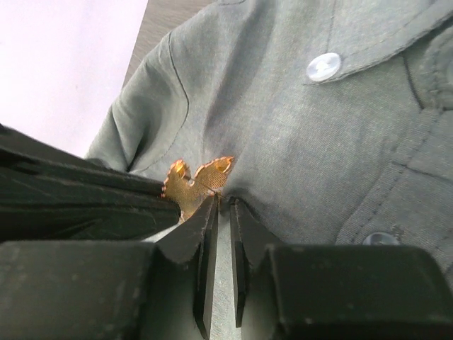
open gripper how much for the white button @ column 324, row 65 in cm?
1.1 centimeters

